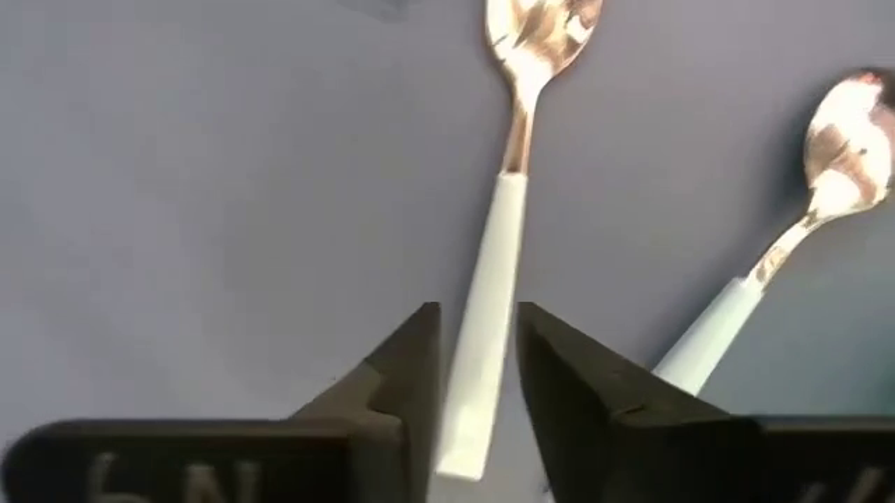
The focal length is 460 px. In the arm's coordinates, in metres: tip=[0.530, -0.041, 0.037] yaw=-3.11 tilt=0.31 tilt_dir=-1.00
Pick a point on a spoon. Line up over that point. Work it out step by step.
Spoon: at (492, 259)
Where the gripper would land: (493, 305)
Error right in the image ≈ -0.001 m
Error up in the image ≈ 0.014 m
Image right, in the arm's axes = (cos(yaw), sin(yaw)) = (cos(-3.11), sin(-3.11)) = (-1.000, -0.032)
Image up, in the arm's axes = (-sin(yaw), cos(yaw)) = (0.032, -1.000)
Move = error right × image right + error up × image up = -0.001 × (-1.000, -0.032) + 0.014 × (0.032, -1.000) = (0.001, -0.014) m
New position = tip + move = (0.530, -0.041) + (0.001, -0.014) = (0.531, -0.055) m
Distance to move = √(0.001² + (-0.014)²) = 0.014 m
Lined up already (within 0.02 m)? 0.014 < 0.02, so yes
